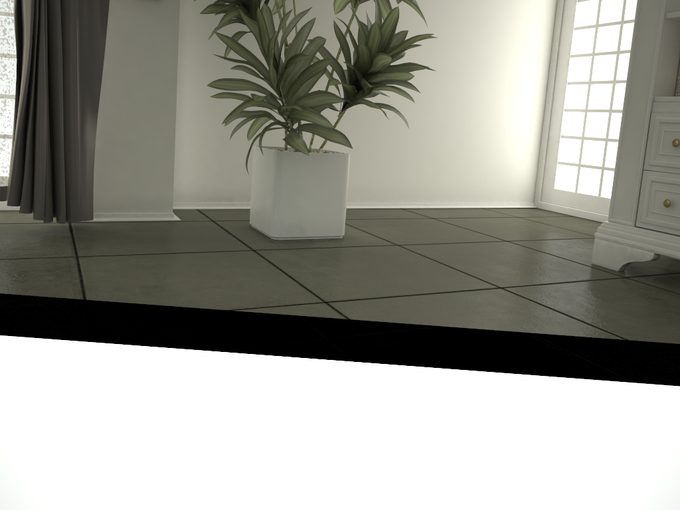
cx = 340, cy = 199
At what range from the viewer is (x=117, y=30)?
239cm

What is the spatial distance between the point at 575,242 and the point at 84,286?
2.16 m

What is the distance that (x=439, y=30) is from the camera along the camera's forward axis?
11.3ft

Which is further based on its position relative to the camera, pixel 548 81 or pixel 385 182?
pixel 548 81

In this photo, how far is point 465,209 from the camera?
363 cm

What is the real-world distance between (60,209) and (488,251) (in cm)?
166

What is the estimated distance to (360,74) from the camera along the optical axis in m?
2.37

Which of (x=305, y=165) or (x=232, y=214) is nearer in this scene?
(x=305, y=165)

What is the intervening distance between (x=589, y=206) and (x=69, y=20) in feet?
9.76

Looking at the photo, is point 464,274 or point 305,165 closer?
point 464,274

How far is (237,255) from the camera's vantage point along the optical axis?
203 cm

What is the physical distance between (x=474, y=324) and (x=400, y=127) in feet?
6.76

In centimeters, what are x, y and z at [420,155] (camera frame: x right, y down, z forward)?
(48, -27, 350)

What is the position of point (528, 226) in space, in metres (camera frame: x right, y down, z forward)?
(1.01, 0.15, 3.13)

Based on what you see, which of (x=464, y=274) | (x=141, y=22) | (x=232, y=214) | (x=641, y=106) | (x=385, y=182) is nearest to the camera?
(x=464, y=274)

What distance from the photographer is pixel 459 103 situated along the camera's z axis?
3.57 m

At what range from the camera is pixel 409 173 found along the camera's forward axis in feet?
11.4

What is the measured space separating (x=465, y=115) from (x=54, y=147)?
2.36m

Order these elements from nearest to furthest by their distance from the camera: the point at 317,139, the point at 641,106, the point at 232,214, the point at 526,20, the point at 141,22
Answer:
the point at 641,106 < the point at 141,22 < the point at 232,214 < the point at 317,139 < the point at 526,20

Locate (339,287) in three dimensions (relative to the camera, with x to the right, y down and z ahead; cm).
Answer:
(0, 26, 173)

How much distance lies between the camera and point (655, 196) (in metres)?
2.11

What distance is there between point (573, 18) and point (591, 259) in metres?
1.95

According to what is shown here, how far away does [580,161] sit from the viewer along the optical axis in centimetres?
365
